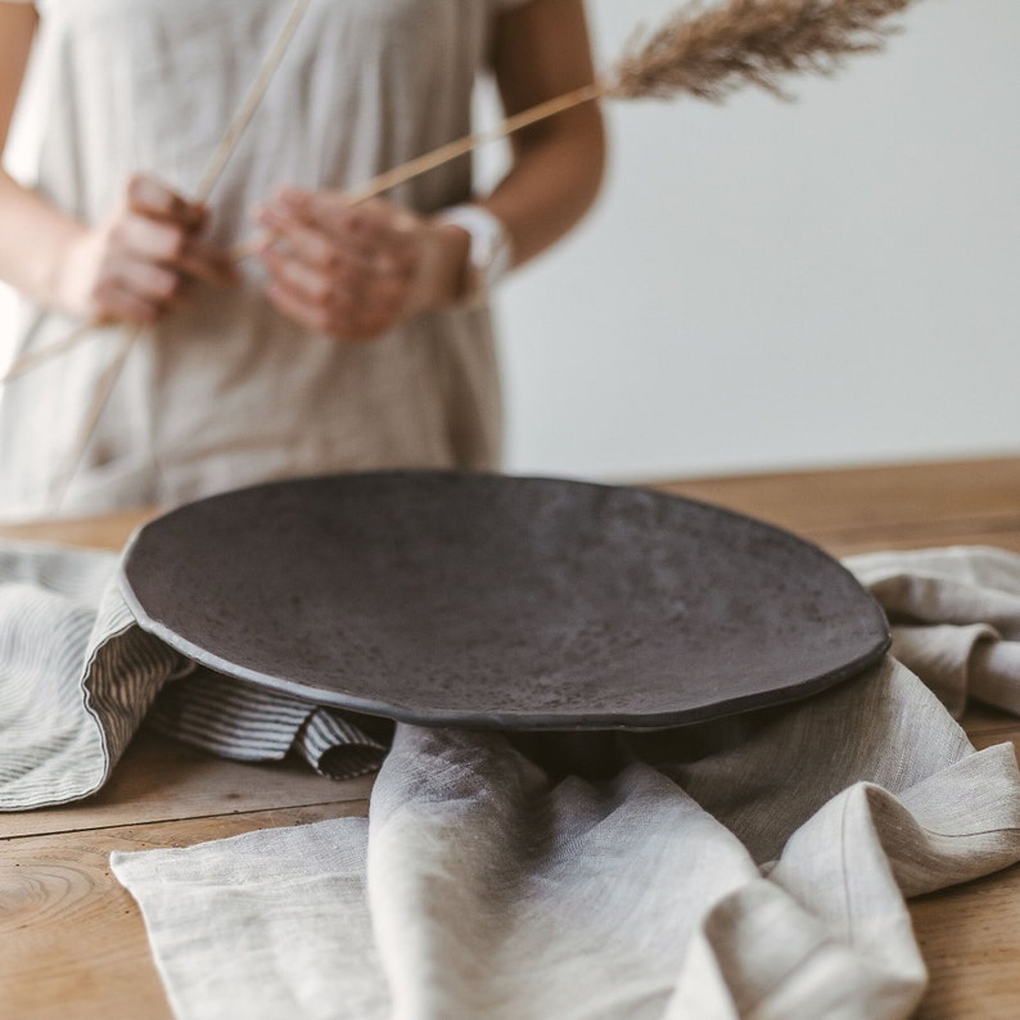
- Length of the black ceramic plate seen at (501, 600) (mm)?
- about 330 mm
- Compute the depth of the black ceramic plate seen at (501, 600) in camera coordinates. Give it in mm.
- about 829 mm
